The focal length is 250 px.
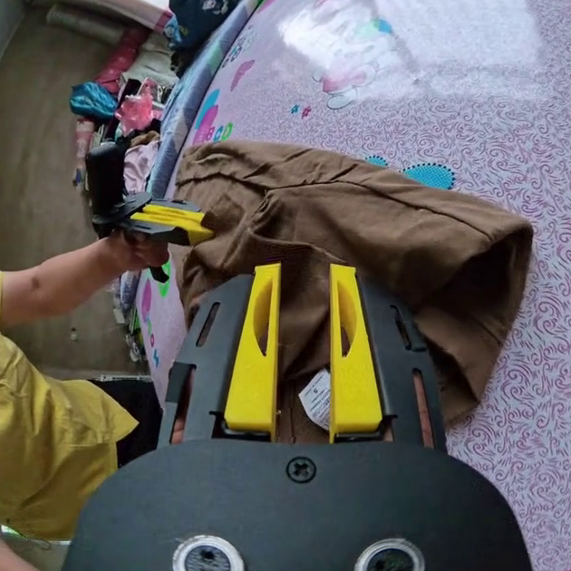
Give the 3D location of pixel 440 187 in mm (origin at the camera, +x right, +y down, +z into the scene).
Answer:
(107, -67, 147)

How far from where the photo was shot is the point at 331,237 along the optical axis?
19.0 cm

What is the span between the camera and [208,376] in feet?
0.235

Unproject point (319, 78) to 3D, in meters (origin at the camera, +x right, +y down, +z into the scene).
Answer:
(0.041, -0.261, 0.256)

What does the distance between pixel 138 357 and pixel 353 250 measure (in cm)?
366.5

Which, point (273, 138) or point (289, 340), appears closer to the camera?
point (289, 340)

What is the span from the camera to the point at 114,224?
0.261 m

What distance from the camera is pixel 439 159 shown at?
0.149 m

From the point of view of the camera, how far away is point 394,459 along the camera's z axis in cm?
4.6

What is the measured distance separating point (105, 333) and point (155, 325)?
3.256 m

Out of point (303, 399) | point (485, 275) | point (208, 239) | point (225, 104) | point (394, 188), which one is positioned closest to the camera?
point (485, 275)

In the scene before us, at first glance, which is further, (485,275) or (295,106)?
(295,106)

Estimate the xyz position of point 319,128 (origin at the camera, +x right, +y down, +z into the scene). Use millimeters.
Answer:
(36, -172, 245)

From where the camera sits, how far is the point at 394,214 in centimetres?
14.9

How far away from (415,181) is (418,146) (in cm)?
4.2

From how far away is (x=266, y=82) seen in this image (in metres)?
0.360

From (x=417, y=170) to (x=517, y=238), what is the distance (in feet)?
0.293

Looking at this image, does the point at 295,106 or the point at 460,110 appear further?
the point at 295,106

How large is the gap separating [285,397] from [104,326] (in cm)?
373.1

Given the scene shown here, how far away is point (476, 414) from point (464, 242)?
10.3cm

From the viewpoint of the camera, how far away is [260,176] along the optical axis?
28.9cm

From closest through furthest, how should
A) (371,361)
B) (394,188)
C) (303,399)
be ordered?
(371,361), (394,188), (303,399)

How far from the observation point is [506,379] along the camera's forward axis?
10.6 cm
